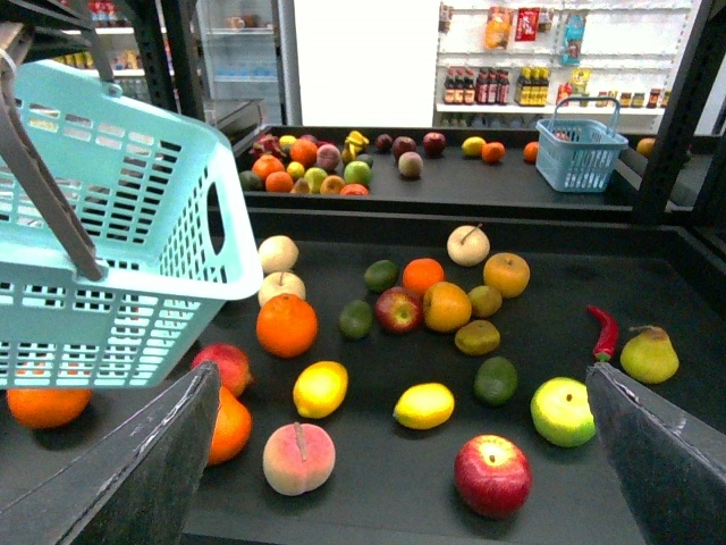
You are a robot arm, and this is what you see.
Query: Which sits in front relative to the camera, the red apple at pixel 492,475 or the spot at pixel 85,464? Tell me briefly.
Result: The spot at pixel 85,464 is nearer the lens.
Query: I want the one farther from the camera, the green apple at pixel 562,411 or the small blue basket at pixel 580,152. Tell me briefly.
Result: The small blue basket, by depth.
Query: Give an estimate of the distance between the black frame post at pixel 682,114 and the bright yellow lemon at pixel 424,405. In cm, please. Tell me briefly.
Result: Roughly 89.2 centimetres in a straight line.
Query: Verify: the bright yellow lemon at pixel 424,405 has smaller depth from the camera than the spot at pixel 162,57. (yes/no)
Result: Yes.
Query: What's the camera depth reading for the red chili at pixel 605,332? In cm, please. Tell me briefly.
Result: Roughly 79.6 centimetres from the viewpoint.
